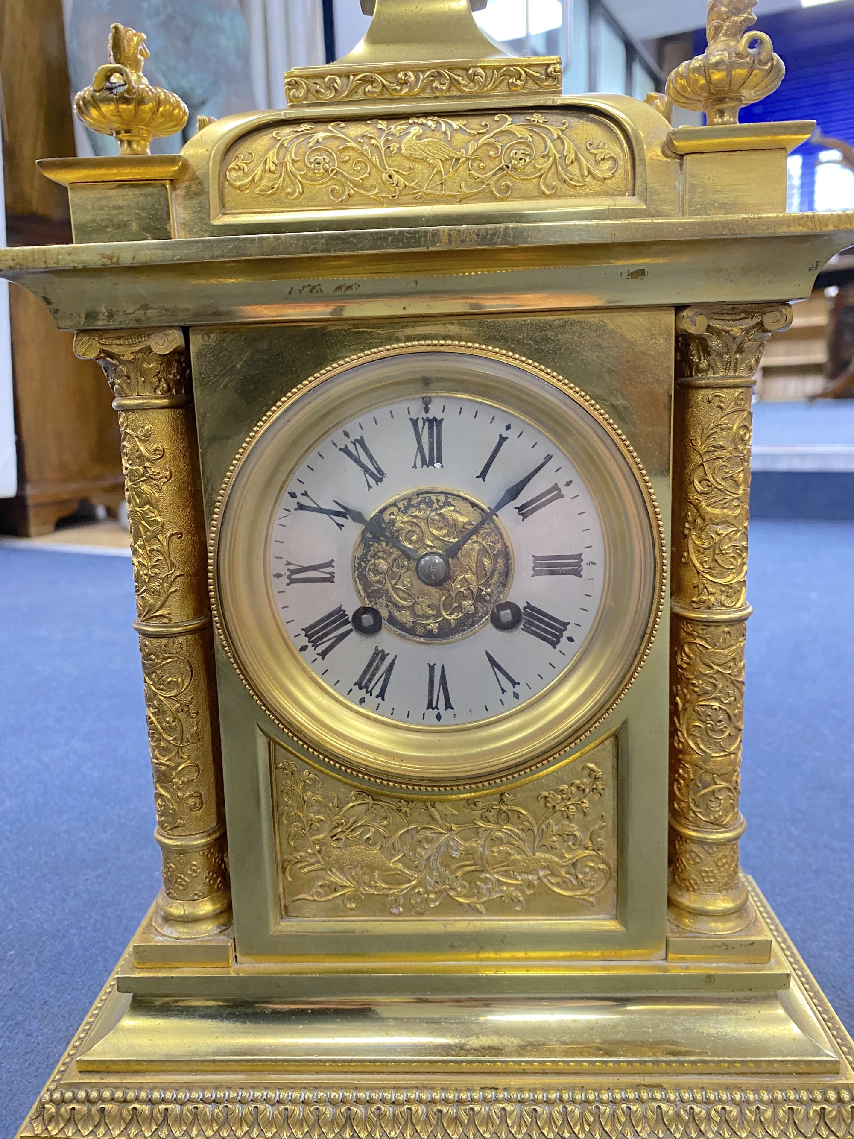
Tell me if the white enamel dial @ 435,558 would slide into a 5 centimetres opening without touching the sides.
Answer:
no
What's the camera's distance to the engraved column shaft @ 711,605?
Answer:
approx. 34.2 centimetres
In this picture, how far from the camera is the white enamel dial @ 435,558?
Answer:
approx. 33.7 centimetres
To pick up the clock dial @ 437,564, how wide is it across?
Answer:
approx. 12.2 centimetres
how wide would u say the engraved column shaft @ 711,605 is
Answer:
approx. 2.0 centimetres
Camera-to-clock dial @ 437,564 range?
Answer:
approx. 33.7 centimetres
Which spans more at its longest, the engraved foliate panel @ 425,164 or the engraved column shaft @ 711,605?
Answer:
the engraved column shaft
